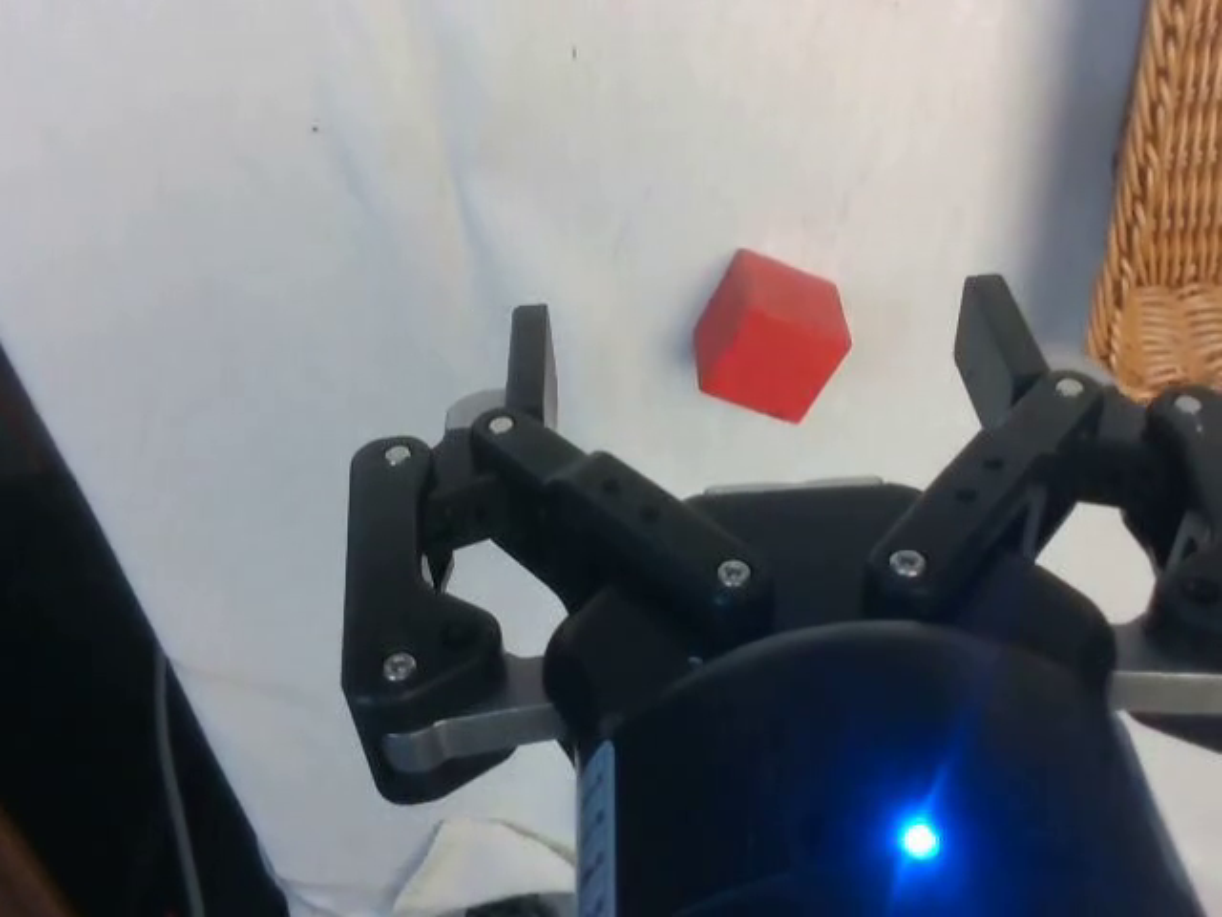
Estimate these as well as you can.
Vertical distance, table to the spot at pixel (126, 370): 0 centimeters.
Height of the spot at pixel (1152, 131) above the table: 4 centimeters.
